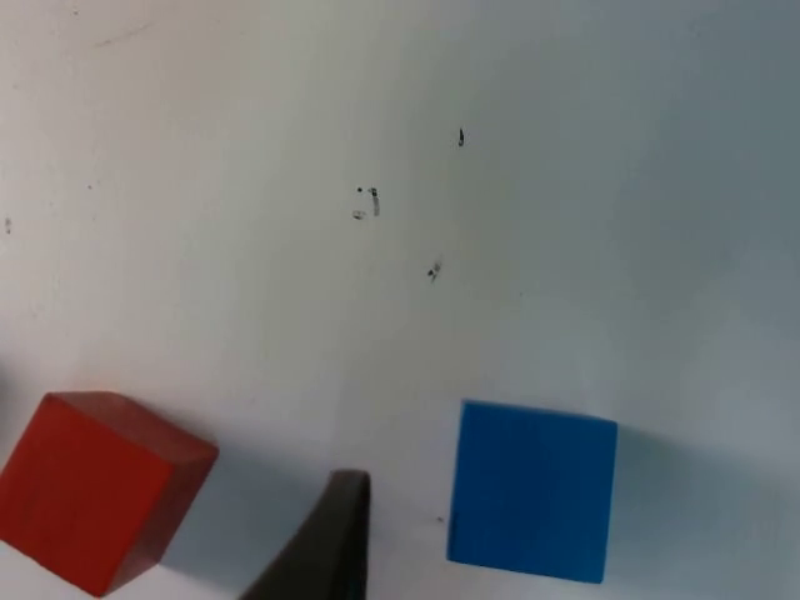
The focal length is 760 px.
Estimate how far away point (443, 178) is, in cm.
29.5
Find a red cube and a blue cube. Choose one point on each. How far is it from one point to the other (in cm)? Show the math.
Red cube: at (101, 489), depth ≈ 24.3 cm
Blue cube: at (531, 491), depth ≈ 23.6 cm
Offset in the image plane ≈ 13.5 cm
Depth offset = 24.3 − 23.6 = 0.7 cm
Straight-line distance = √(offset in the image plane² + depth offset²) = √(13.5² + 0.7²) = 13.5 cm
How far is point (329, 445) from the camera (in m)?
0.29
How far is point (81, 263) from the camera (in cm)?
30.2
